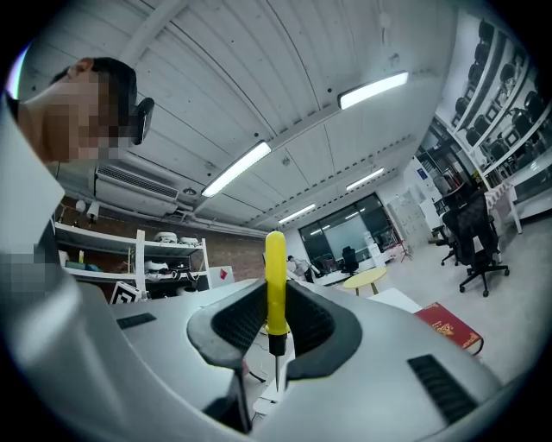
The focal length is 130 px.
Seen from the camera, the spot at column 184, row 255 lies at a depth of 2.19 meters.
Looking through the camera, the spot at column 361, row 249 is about 4.31 meters away.
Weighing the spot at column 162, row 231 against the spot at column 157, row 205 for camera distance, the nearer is the spot at column 157, row 205.
